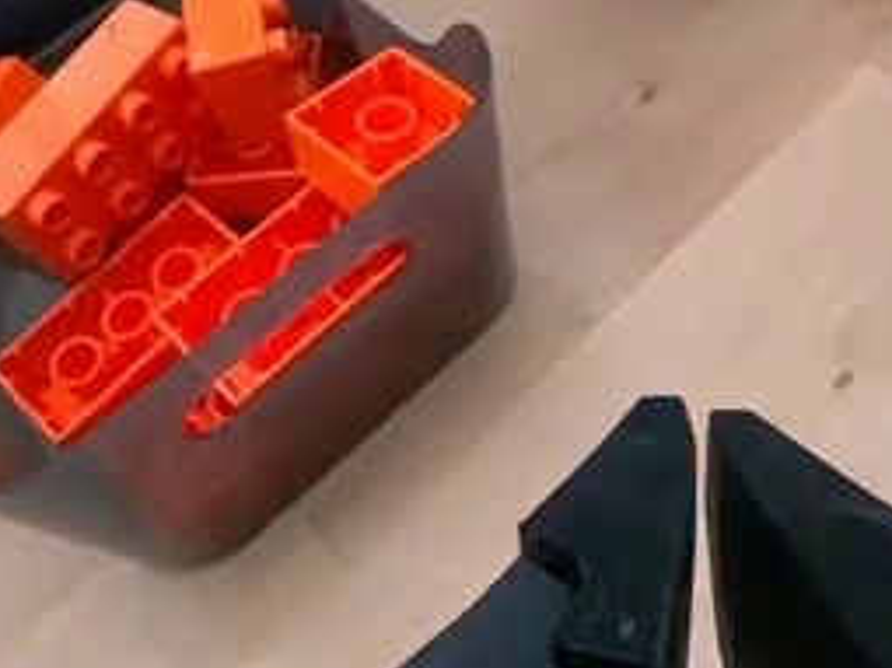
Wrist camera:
Next: overall length of the orange-block bin near x=78, y=169. [cm] Leave out the unit.
5.9
The orange-block bin near x=78, y=169 — how wide is it in reality, in cm? Leave out the unit.
3.8
What's the camera's distance to the small orange block near x=390, y=106, in cm? Leave out the unit.
24.8
